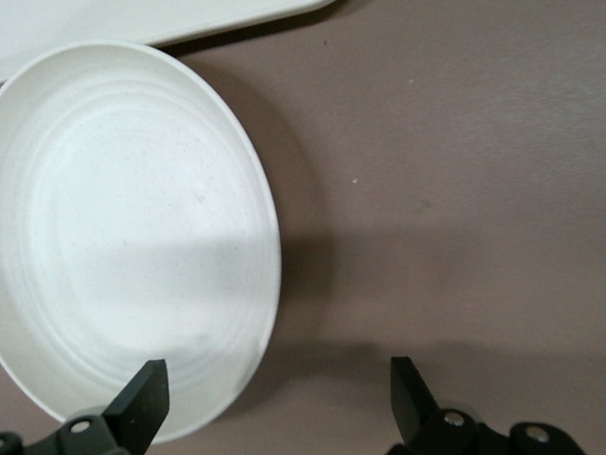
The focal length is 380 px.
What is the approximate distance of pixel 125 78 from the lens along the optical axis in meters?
0.186

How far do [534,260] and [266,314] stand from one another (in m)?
0.114

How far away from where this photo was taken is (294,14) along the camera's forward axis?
15.9 centimetres

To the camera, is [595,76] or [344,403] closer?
[595,76]

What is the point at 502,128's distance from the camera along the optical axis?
5.78 inches

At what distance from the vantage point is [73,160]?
0.212 metres

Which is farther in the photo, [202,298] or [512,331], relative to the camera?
[202,298]

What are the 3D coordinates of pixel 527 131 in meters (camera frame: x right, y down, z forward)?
(0.086, -0.037, 0.144)

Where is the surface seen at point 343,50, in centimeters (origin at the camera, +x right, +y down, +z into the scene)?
(1.7, -7.7, 16.4)

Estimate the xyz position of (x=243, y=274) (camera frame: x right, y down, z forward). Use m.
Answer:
(-0.029, 0.023, 0.182)

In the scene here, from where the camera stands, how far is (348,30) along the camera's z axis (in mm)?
162

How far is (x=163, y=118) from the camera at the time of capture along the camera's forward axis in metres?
0.188

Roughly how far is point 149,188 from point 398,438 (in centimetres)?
17.3

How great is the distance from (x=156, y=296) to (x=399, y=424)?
5.44 inches

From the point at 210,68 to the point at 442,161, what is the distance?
119 mm

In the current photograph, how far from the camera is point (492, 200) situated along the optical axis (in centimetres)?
15.1

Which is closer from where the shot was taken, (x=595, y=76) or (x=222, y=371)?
(x=595, y=76)

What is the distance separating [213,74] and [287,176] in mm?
63

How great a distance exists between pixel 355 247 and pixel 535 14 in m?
0.113

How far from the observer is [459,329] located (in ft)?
0.524

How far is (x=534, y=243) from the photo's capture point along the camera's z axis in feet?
0.483

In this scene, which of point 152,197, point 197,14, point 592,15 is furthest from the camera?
point 152,197

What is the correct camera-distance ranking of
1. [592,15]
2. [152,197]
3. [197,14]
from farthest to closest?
[152,197] > [197,14] > [592,15]
